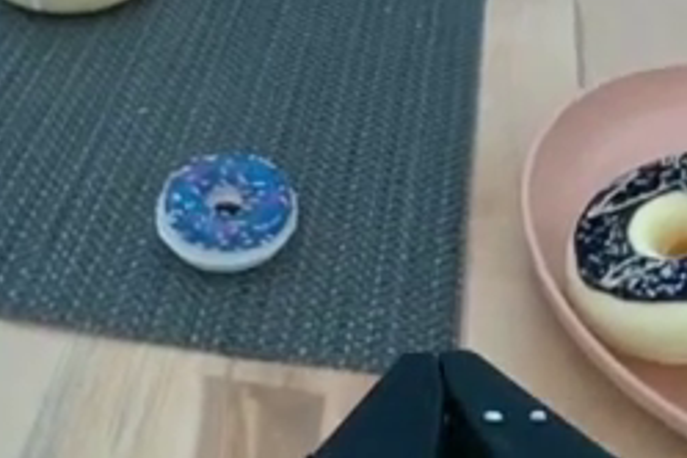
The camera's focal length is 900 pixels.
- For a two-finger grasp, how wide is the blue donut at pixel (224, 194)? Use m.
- Somewhere near 0.046 meters.
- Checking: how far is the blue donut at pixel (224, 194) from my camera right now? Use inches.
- It's 12.5 inches away.
